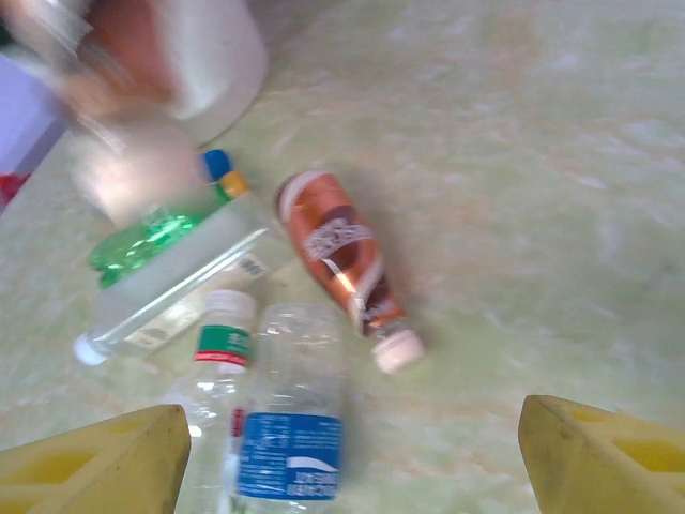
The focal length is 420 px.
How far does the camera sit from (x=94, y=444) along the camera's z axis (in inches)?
2.83

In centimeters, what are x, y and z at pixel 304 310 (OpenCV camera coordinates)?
(-3.4, 4.3, 34.5)

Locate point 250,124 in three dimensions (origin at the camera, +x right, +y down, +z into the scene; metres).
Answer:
(-0.108, -0.152, 0.476)

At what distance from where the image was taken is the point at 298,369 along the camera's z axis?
12.25 inches

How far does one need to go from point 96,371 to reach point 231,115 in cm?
30.3

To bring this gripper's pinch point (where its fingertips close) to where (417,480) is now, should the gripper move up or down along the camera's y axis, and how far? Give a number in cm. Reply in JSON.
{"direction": "down", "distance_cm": 10.6}

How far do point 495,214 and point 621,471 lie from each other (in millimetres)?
286

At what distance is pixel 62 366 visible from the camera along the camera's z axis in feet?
1.345

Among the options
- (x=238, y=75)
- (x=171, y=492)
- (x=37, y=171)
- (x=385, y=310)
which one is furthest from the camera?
(x=37, y=171)

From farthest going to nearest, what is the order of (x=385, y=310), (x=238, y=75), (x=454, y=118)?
(x=238, y=75) > (x=454, y=118) > (x=385, y=310)

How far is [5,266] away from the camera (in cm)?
51.8

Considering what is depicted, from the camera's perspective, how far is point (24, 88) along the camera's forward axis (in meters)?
0.624

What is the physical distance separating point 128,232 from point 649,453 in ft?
1.313

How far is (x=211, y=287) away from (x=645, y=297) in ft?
1.025

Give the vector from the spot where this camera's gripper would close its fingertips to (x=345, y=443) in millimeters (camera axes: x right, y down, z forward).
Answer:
(-2, 94, 197)

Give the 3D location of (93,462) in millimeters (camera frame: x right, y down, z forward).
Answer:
(-41, 33, 66)

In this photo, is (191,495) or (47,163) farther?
(47,163)

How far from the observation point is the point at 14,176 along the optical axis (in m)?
0.639

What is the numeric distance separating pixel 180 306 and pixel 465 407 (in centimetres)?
23.1

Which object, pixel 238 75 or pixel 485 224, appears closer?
pixel 485 224

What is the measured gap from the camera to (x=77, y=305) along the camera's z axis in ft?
1.451

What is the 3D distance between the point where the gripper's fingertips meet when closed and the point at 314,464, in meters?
0.172

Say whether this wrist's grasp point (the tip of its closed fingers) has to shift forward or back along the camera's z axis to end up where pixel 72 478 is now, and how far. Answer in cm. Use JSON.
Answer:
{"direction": "back", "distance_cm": 3.1}

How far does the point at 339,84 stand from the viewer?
45.5 cm

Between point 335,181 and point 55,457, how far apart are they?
10.96 inches

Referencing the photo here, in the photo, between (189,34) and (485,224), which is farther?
(189,34)

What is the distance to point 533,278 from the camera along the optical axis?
29.6 cm
